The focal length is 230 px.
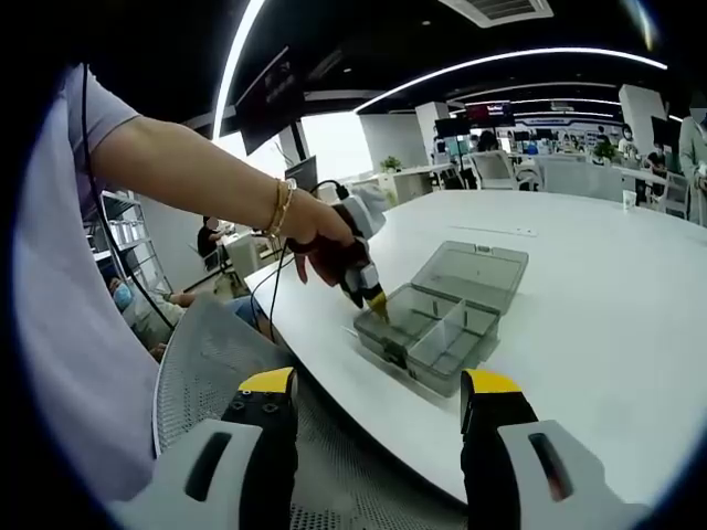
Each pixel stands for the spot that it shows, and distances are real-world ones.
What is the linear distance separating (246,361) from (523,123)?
23.558ft

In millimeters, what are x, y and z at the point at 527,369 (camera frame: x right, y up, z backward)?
(184, -117, -210)

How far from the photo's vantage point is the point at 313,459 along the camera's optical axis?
177 millimetres

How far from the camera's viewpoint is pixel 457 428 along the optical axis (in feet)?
0.588

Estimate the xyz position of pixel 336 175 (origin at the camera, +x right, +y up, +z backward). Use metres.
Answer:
(-0.805, 2.193, -5.034)

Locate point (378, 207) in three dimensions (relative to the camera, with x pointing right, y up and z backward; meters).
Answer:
(0.010, 0.090, -0.327)

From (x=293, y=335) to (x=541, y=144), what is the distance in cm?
673.7

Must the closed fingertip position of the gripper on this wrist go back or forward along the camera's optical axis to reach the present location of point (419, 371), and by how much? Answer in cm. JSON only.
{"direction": "forward", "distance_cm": 10.8}

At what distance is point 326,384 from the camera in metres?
0.277

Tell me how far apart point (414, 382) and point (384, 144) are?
6.264 metres

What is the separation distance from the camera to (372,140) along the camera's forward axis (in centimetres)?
530.2

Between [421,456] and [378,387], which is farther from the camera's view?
[378,387]

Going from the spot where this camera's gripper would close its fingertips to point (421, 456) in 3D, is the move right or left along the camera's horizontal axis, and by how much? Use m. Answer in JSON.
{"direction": "right", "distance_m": 0.036}

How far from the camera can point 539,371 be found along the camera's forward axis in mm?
199

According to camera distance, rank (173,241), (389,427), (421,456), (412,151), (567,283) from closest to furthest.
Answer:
(421,456), (389,427), (567,283), (173,241), (412,151)

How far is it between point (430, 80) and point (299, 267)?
576.8cm

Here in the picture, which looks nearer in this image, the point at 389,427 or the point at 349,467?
the point at 349,467

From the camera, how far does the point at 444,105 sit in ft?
15.917

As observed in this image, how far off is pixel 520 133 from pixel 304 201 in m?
6.777

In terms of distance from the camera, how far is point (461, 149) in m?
3.547

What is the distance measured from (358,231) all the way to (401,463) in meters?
0.287

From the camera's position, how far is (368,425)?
21.0cm

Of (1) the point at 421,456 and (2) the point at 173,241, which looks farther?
(2) the point at 173,241

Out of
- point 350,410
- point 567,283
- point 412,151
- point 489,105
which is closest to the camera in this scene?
point 350,410

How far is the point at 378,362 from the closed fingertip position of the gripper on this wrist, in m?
0.182

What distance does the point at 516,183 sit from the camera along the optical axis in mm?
1754

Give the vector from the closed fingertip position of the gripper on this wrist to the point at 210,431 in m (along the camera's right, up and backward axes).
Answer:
(-0.065, 0.001, 0.079)
